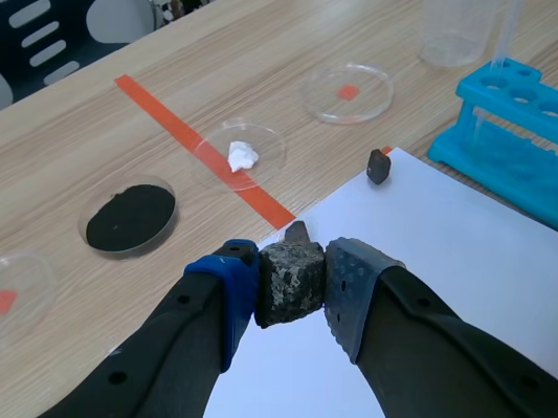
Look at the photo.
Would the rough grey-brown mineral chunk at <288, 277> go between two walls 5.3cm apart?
yes

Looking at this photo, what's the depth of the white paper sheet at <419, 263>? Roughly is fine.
30cm

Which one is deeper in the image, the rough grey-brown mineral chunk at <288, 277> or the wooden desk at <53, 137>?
the wooden desk

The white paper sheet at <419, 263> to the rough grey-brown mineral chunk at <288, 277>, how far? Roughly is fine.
20cm

